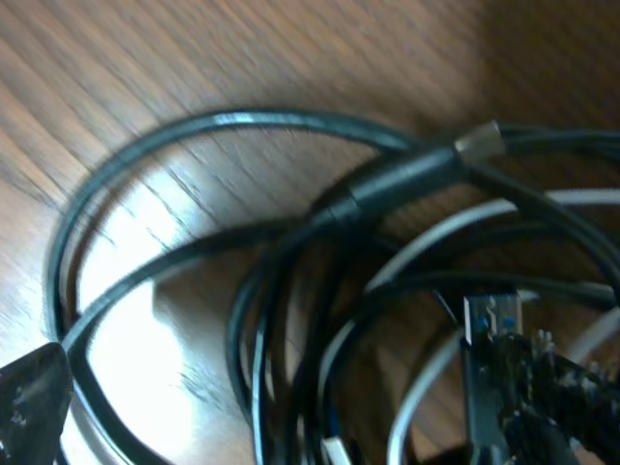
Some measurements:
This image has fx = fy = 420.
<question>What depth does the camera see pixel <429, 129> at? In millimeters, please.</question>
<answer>112 mm</answer>
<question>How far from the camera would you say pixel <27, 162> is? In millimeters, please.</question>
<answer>113 mm</answer>
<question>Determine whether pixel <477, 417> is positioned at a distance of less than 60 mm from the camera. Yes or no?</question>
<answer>no</answer>
